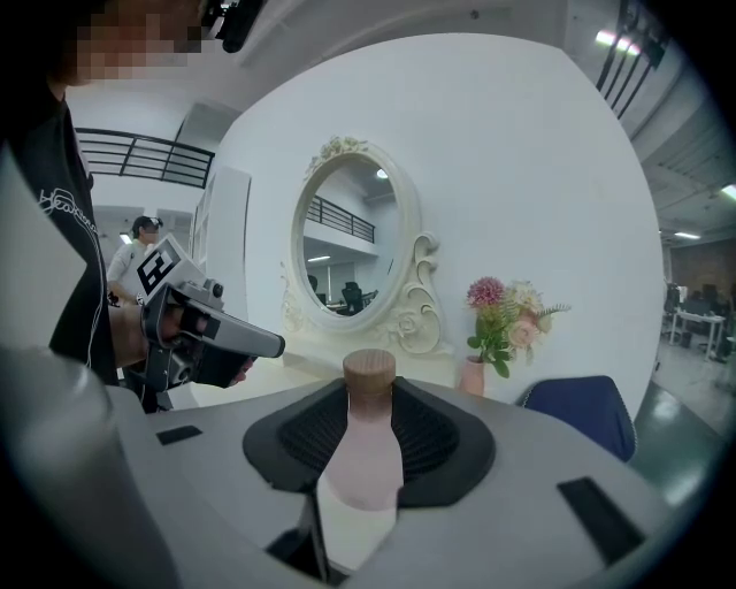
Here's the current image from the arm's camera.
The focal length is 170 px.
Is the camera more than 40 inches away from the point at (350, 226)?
No.
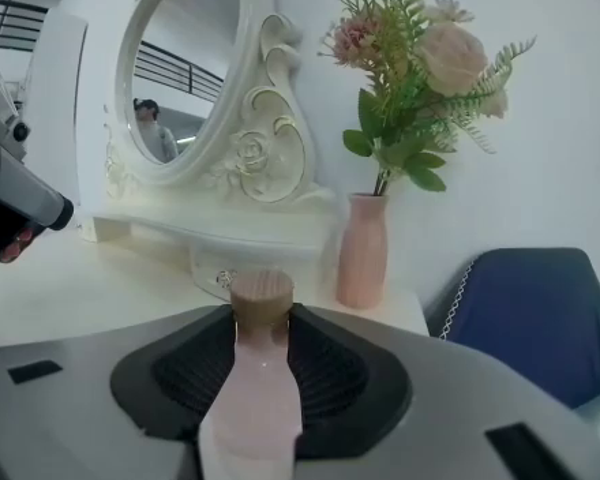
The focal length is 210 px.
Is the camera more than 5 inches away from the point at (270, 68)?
Yes.
